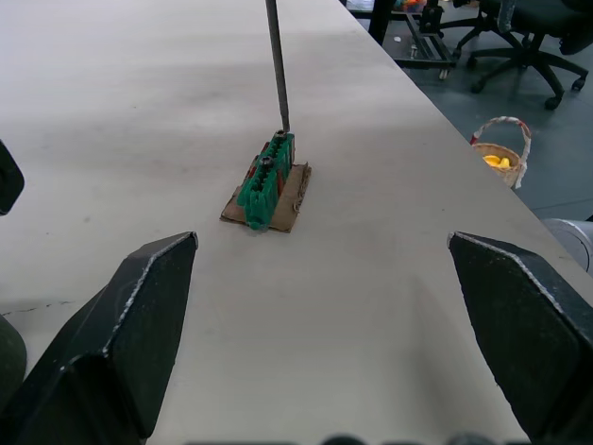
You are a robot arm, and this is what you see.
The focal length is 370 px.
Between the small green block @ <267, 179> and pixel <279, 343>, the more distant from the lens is the small green block @ <267, 179>.
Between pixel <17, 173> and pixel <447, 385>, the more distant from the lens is pixel <447, 385>.
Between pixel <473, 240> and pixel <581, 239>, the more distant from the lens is pixel <581, 239>.
